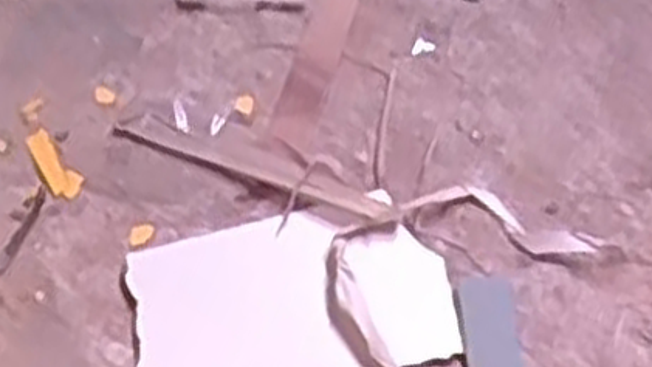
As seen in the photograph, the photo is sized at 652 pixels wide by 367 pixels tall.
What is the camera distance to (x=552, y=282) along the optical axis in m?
0.640

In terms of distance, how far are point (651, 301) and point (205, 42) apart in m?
0.308

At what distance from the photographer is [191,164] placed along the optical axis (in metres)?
0.676

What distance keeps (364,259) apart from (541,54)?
7.22 inches

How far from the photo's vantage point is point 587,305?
25.03 inches

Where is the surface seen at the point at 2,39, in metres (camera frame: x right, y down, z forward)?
(-0.199, -0.088, 0.729)

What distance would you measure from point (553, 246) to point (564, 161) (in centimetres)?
5.9

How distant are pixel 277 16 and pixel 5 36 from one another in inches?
6.61

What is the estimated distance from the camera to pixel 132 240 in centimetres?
65.3

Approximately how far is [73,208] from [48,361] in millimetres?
94

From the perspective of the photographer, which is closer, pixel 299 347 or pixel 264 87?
pixel 299 347

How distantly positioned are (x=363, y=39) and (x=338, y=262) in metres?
0.163

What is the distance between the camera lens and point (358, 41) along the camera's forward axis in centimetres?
73.2

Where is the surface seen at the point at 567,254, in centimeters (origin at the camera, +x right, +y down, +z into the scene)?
(13.4, 4.0, 65.0)

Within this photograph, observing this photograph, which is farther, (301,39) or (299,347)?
(301,39)

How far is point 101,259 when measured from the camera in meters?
0.649

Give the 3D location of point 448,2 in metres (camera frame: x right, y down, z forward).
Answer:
(0.076, -0.112, 0.739)

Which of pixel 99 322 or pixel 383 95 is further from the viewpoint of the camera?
pixel 383 95

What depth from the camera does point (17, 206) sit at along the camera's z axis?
2.188ft

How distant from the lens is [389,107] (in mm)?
709

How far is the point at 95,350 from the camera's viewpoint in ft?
2.036
